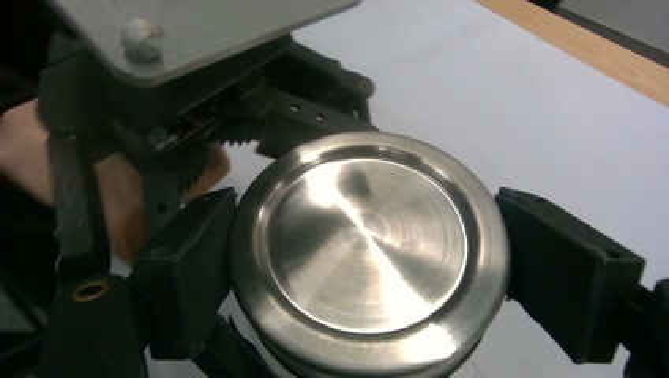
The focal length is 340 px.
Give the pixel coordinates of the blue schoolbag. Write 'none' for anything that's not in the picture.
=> none
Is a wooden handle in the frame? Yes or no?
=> No
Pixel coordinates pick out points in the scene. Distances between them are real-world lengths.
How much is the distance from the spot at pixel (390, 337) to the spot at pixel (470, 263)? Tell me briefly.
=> Roughly 2.5 cm.
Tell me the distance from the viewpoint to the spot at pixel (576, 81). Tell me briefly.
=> About 34.8 cm.
